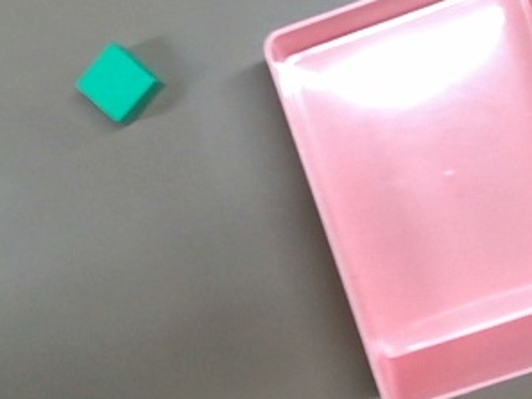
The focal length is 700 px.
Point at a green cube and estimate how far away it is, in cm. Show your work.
Location: (120, 86)
Opposite edges: (94, 63), (144, 105)
Span in the image = √((144 - 94)² + (105 - 63)²) = 65 px
Real span ≈ 5.4 cm
Distance = focal length · real span / span in the image = 700 · 5.4 / 65 = 58.2 cm
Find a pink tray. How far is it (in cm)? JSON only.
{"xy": [452, 102], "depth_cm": 62.0}
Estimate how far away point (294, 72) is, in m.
0.62
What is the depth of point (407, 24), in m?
0.61
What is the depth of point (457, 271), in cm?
64.4
